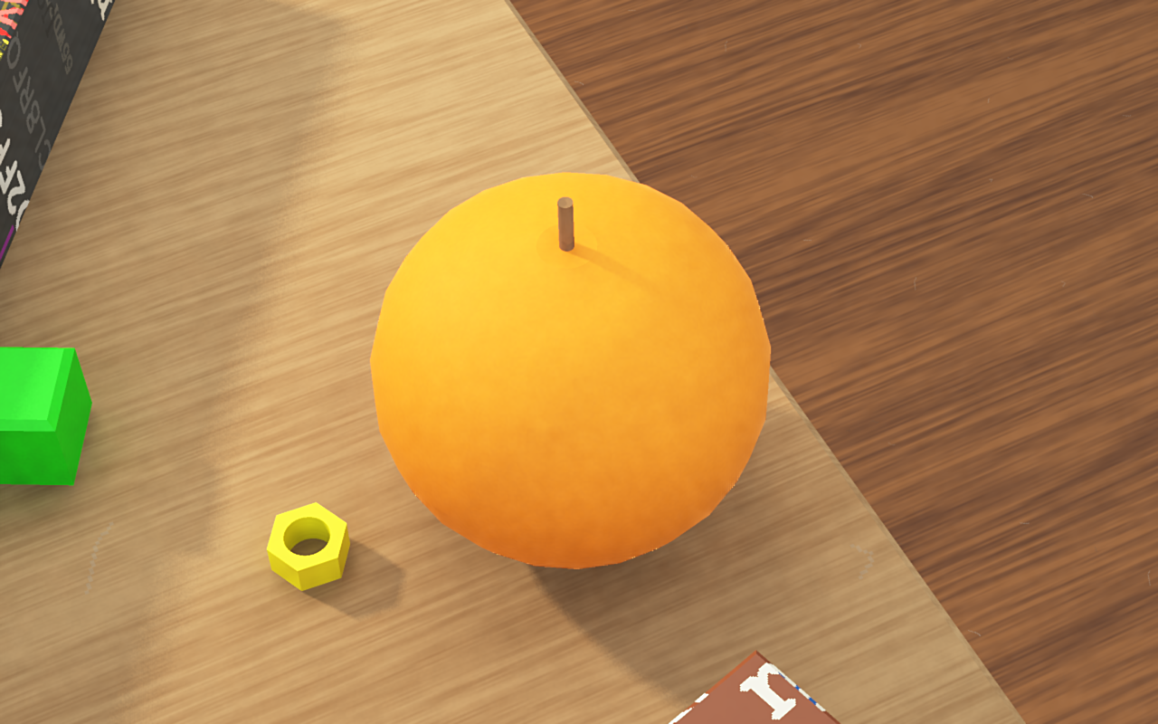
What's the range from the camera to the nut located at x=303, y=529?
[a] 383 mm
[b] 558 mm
[a]
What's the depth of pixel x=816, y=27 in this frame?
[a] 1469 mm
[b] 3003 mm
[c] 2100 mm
[a]
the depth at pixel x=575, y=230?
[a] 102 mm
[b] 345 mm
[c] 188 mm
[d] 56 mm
[b]
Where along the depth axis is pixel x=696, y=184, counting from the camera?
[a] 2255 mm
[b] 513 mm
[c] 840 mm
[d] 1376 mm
[d]
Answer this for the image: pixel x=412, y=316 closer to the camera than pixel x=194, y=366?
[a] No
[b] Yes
[b]
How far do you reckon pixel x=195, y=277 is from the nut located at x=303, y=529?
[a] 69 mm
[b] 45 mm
[a]
